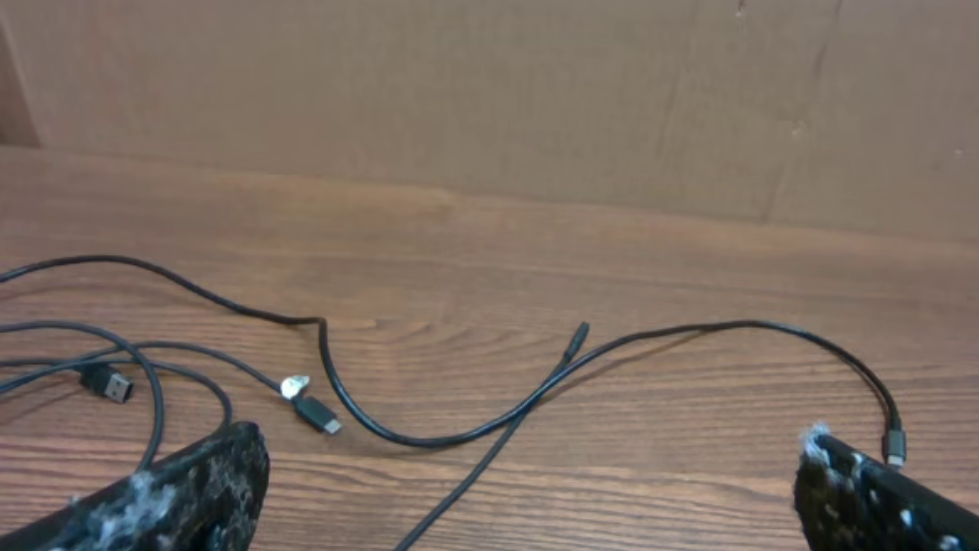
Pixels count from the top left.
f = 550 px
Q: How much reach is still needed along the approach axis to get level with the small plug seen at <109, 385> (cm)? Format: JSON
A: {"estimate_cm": 17}
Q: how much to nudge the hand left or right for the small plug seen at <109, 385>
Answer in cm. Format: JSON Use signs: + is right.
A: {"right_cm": -24}
